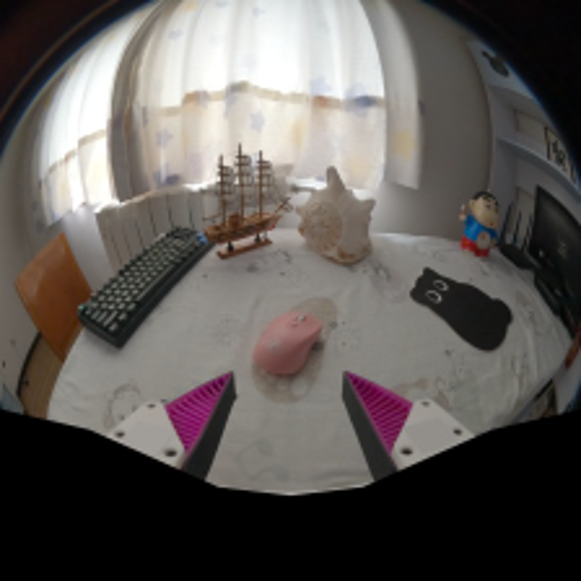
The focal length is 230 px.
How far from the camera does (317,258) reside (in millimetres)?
492

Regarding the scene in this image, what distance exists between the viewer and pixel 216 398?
0.112 meters

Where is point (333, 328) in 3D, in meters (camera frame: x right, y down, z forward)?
(0.063, 0.057, 0.328)

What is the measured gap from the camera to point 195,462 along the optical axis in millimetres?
63

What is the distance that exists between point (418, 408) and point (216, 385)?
4.62 inches

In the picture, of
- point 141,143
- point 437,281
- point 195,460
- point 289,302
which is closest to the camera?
point 195,460

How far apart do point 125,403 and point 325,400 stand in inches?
9.93

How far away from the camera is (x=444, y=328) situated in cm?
32.2

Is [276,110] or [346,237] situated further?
[276,110]

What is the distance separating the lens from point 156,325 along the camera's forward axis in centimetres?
31.4

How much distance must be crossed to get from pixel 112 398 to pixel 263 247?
442mm

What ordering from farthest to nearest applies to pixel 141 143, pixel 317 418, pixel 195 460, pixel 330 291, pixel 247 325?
pixel 141 143 > pixel 330 291 > pixel 247 325 > pixel 317 418 > pixel 195 460

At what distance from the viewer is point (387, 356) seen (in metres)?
0.284

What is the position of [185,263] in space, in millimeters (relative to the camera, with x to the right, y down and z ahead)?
(-214, -54, 426)

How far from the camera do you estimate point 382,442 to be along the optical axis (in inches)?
2.80

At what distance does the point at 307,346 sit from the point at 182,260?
30.9cm

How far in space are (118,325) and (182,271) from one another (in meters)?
0.183

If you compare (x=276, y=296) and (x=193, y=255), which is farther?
(x=193, y=255)

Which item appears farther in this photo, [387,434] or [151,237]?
[151,237]

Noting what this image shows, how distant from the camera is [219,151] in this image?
625 millimetres

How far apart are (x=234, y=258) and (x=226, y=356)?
262mm

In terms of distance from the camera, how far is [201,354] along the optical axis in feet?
0.919

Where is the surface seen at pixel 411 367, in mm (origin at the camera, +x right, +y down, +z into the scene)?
(165, 106, 267)
